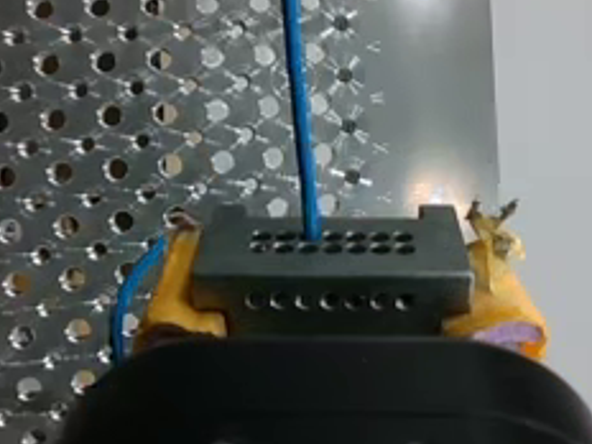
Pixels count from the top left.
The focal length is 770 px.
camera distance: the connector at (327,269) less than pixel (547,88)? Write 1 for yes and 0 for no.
1

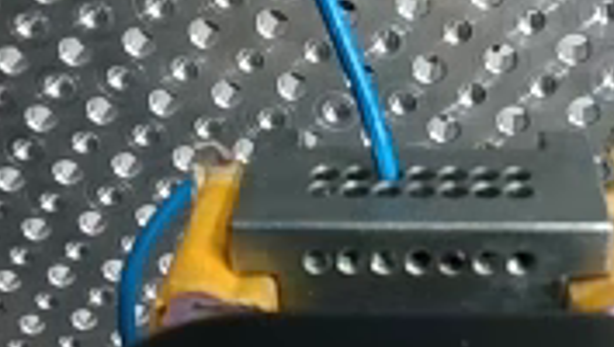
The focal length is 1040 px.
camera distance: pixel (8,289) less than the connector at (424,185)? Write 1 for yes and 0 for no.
0

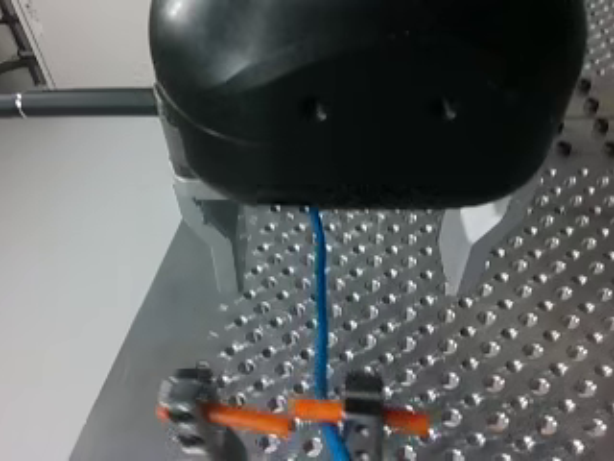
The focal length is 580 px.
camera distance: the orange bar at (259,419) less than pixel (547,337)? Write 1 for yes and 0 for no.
1

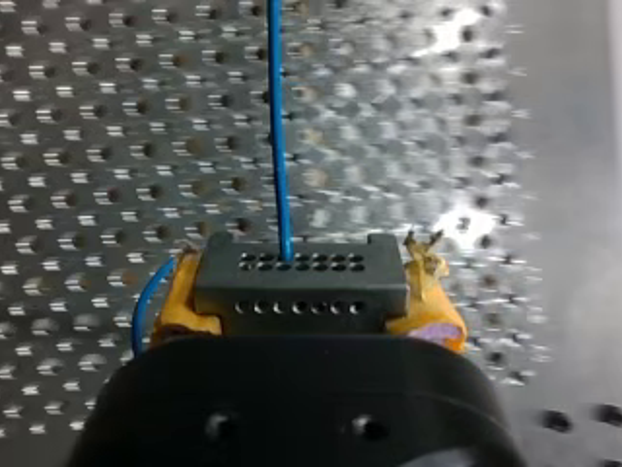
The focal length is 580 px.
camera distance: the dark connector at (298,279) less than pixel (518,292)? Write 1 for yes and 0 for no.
1

